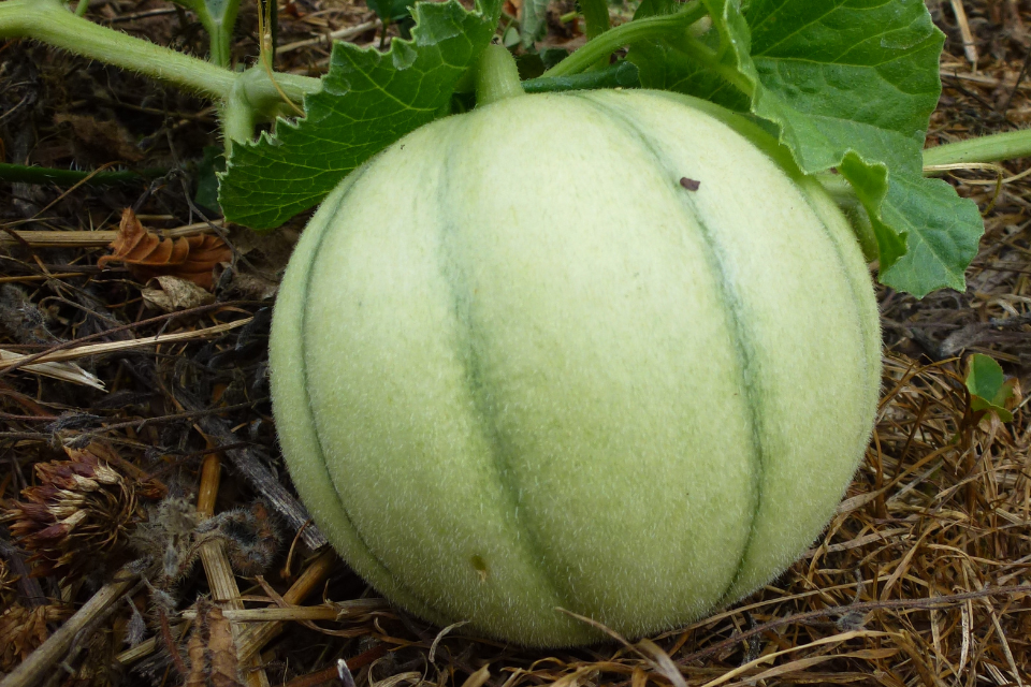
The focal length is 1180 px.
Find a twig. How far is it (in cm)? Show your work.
Pixel: (302, 612)
Edges: (179, 616), (386, 608)
Size in the image = sqrt((386 - 179)^2 + (616 - 608)^2) = 207 px
Actual size ≈ 5.1 cm
Distance from the camera = focal length * actual size / size in the image = 1180 * 5.1 / 207 = 29.1 cm
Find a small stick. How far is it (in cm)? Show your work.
Pixel: (258, 474)
Edges: (180, 391), (323, 545)
Size in the image = sqrt((323 - 180)^2 + (545 - 391)^2) = 210 px
Actual size ≈ 5.7 cm
Distance from the camera = focal length * actual size / size in the image = 1180 * 5.7 / 210 = 32.0 cm
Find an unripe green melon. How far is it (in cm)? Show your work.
Pixel: (576, 366)
Edges: (275, 396), (876, 332)
Size in the image = sqrt((876 - 275)^2 + (396 - 332)^2) = 604 px
Actual size ≈ 12.7 cm
Distance from the camera = focal length * actual size / size in the image = 1180 * 12.7 / 604 = 24.8 cm
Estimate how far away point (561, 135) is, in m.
0.255
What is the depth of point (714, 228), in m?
0.247
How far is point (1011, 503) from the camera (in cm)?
33.7
